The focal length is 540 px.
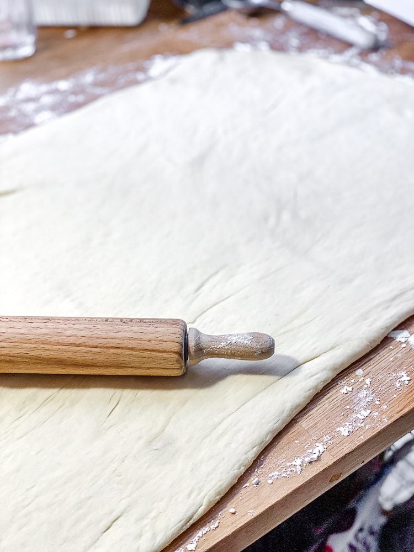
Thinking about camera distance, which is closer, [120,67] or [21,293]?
[21,293]

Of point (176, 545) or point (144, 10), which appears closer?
point (176, 545)

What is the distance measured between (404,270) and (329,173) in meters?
0.31

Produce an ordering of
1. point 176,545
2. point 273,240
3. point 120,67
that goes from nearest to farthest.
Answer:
point 176,545 < point 273,240 < point 120,67

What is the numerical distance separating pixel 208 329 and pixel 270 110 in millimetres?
709

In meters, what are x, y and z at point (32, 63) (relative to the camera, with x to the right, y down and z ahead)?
(-0.54, -0.65, 1.66)

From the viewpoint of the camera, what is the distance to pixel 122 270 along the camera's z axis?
38.2 inches

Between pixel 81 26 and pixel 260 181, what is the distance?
1097 millimetres

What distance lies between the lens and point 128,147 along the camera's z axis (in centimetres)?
126

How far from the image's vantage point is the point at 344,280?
0.95 meters

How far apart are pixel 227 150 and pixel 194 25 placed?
0.82m

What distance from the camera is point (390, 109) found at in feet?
4.29

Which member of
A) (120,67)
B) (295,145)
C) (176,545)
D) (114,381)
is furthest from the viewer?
(120,67)

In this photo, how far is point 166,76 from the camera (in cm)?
149

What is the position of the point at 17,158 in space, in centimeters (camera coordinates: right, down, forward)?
(-42, -26, 121)

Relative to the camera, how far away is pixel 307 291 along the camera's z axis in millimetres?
933

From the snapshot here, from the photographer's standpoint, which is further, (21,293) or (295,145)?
(295,145)

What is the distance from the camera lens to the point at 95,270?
38.3 inches

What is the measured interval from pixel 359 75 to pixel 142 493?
1.20 metres

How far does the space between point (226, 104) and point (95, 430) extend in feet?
3.04

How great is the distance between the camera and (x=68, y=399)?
0.78 m

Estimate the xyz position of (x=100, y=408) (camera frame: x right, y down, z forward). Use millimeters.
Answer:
(-152, 190, 772)

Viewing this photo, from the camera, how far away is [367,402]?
2.60 feet
